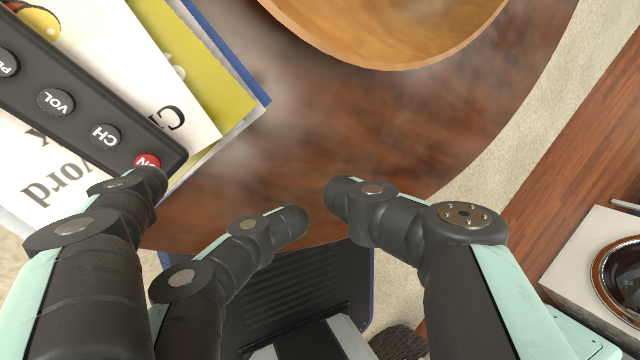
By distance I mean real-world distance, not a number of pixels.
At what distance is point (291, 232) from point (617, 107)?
240.4 centimetres

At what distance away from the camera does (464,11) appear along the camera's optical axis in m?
0.280

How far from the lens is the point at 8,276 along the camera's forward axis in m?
0.618

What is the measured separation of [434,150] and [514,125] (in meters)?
1.178

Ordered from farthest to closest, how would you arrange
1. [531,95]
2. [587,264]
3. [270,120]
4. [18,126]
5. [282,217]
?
[587,264]
[531,95]
[270,120]
[18,126]
[282,217]

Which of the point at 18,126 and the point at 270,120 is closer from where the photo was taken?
the point at 18,126

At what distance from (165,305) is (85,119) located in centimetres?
14.2

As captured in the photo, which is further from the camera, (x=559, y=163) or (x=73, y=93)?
(x=559, y=163)

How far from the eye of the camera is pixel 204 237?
0.270 metres

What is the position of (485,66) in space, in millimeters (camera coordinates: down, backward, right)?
(-153, -363, 223)

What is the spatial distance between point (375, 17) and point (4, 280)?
940 millimetres

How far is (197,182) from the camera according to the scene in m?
0.251

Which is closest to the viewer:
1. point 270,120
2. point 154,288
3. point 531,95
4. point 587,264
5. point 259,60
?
point 154,288

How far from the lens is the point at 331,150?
11.87 inches

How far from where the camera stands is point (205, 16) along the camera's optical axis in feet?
0.703

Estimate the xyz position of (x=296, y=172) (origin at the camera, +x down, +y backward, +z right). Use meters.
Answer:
(-0.008, -0.292, -0.025)

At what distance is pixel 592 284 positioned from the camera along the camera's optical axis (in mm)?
1698

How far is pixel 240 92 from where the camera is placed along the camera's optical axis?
0.221 metres

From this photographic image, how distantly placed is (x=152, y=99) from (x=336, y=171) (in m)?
0.190

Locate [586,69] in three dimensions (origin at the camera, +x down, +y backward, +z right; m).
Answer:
(-0.560, -1.364, 1.351)

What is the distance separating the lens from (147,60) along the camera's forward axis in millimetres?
183

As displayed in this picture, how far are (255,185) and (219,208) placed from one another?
0.136ft

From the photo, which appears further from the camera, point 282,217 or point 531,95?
point 531,95
